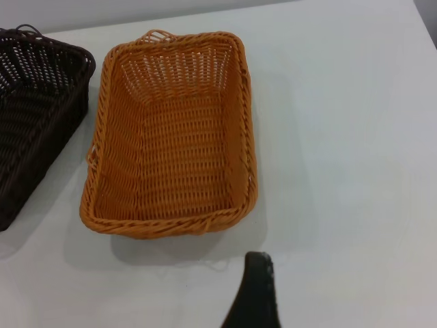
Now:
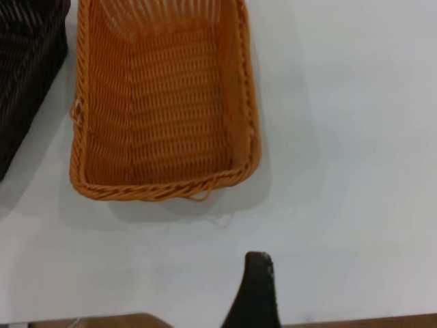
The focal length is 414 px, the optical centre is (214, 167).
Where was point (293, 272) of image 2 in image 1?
[287, 318]
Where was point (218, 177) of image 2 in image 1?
[216, 215]
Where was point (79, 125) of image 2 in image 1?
[93, 167]
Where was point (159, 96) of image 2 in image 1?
[167, 150]
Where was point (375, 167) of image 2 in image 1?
[365, 221]
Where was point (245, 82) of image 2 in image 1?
[246, 135]
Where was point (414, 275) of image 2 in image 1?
[404, 324]
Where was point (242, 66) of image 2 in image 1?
[243, 122]
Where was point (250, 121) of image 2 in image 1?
[248, 168]
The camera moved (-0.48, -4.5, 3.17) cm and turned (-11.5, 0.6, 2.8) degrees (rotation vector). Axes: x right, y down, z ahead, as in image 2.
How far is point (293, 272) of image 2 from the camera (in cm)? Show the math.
Match in image 1: (287, 318)
Lens distortion: small
Corrected for the turn = (287, 318) rotated by (11.5, -0.6, -2.8) degrees = (284, 226)
Shift in y = 226 - 272 = -46 px
Pixels from centre = 226 - 167 = 59 px
Depth = (focal length · move down - pixels from centre · move ahead) / shift = (414 · (-4.5) - 59 · 3.17) / (-46) = (-1863 - 187.03) / (-46) = -2050.03 / (-46) = 44.6 cm
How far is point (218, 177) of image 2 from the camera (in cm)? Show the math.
Match in image 1: (216, 215)
Lens distortion: small
Corrected for the turn = (216, 215) rotated by (11.5, -0.6, -2.8) degrees = (212, 132)
Shift in y = 132 - 177 = -45 px
Pixels from centre = 132 - 167 = -35 px
Depth = (focal length · move down - pixels from centre · move ahead) / shift = (414 · (-4.5) - (-35) · 3.17) / (-45) = (-1863 - (-110.95)) / (-45) = -1752.05 / (-45) = 38.9 cm
